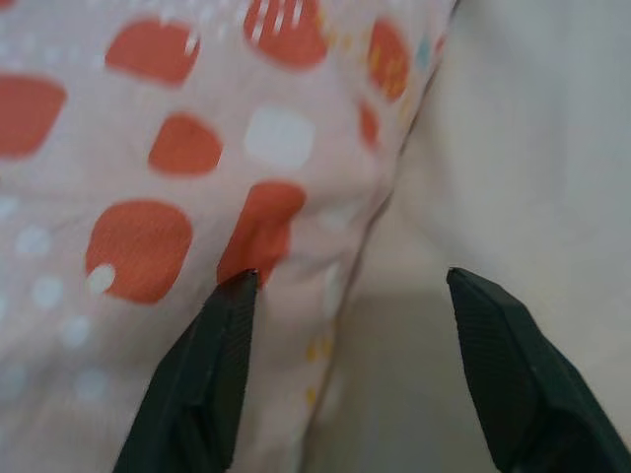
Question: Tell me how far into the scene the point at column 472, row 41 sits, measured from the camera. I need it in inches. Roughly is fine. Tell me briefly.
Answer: In this image, the depth of the point at column 472, row 41 is roughly 8 in.

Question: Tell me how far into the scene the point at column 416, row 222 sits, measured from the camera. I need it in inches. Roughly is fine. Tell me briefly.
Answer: In this image, the depth of the point at column 416, row 222 is roughly 6 in.

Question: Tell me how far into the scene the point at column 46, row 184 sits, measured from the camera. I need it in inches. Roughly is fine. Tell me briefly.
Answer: In this image, the depth of the point at column 46, row 184 is roughly 4 in.

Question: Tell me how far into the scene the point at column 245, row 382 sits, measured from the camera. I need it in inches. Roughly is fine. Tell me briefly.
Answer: In this image, the depth of the point at column 245, row 382 is roughly 4 in.

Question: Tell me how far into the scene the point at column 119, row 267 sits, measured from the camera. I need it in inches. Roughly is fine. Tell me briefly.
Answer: In this image, the depth of the point at column 119, row 267 is roughly 4 in.

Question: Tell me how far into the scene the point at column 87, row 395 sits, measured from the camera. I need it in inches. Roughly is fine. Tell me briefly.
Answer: In this image, the depth of the point at column 87, row 395 is roughly 3 in.

